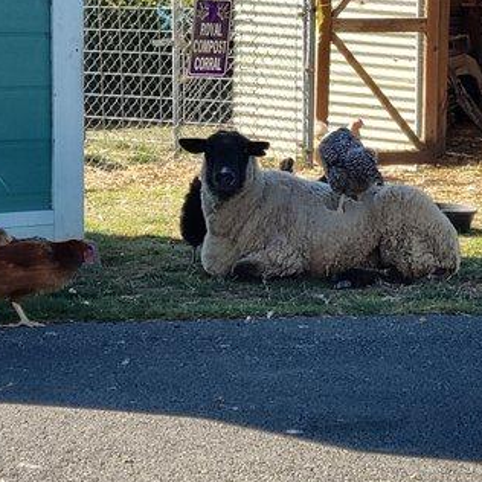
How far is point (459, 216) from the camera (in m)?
12.03
